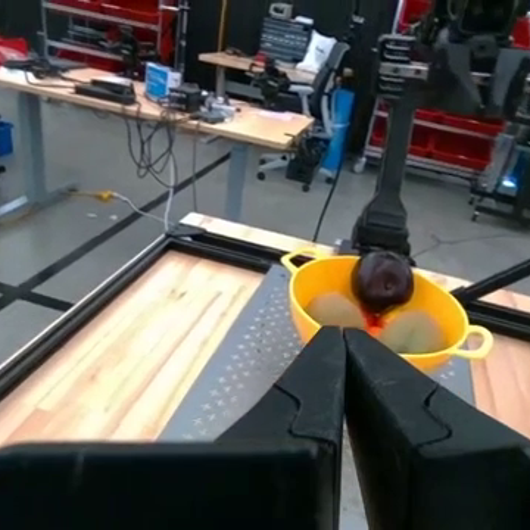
| grip width for the dark fruit seen at column 382, row 274 | 5 centimetres. |
| depth to the dark fruit seen at column 382, row 274 | 42 centimetres. |
